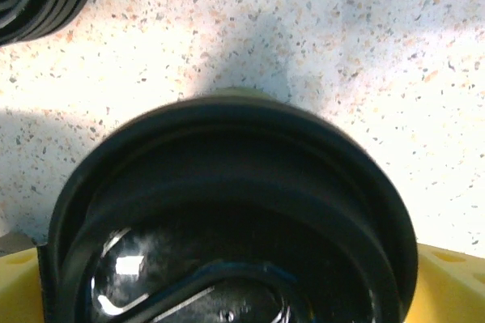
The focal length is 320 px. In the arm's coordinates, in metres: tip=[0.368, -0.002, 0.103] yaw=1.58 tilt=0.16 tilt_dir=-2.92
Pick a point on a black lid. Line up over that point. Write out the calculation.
Black lid: at (234, 235)
Where the gripper would land: (231, 258)
Error right in the image ≈ 0.001 m
Error up in the image ≈ 0.026 m
Image right, in the arm's axes = (cos(yaw), sin(yaw)) = (cos(1.58), sin(1.58)) = (-0.009, 1.000)
Image up, in the arm's axes = (-sin(yaw), cos(yaw)) = (-1.000, -0.009)
Move = error right × image right + error up × image up = 0.001 × (-0.009, 1.000) + 0.026 × (-1.000, -0.009) = (-0.026, 0.001) m
Target = tip + move = (0.368, -0.002) + (-0.026, 0.001) = (0.342, -0.001) m
Distance to move = √((-0.026)² + 0.001²) = 0.026 m
Lined up already (within 0.02 m)? 0.026 ≥ 0.02, so no
